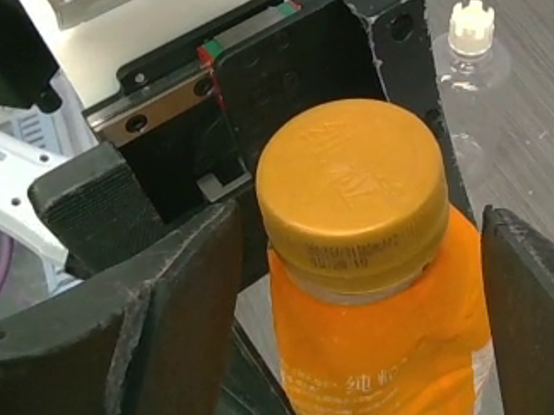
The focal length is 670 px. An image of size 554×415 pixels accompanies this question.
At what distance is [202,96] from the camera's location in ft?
0.591

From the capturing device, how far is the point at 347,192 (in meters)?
0.122

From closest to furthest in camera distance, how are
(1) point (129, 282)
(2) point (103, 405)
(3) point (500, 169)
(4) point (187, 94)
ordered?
(2) point (103, 405)
(1) point (129, 282)
(4) point (187, 94)
(3) point (500, 169)

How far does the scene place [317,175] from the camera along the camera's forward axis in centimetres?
12.5

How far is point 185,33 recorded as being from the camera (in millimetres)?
173

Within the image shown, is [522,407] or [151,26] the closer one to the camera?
[522,407]

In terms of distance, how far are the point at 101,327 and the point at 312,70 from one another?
11.7cm

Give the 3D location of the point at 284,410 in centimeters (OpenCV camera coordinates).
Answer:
(0.3, 5.5, 18.9)

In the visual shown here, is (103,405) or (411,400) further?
(411,400)

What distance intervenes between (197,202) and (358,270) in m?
0.097

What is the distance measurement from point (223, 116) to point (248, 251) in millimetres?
50

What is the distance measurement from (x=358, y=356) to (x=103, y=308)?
0.069m

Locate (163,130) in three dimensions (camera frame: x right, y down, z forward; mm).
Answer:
(-30, -21, 187)

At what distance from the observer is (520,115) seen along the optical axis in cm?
62.4

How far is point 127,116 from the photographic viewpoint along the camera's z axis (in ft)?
0.563

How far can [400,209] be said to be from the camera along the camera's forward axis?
0.118 m

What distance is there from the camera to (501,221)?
129mm

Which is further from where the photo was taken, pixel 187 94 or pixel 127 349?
pixel 187 94

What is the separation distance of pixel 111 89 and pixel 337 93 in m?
0.063

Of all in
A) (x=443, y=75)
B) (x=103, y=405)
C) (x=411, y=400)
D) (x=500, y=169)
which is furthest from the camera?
(x=500, y=169)

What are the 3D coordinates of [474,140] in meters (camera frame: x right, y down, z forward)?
(0.186, -0.062, 0.612)

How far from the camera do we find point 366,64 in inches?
7.25

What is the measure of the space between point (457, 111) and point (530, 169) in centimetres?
13.2
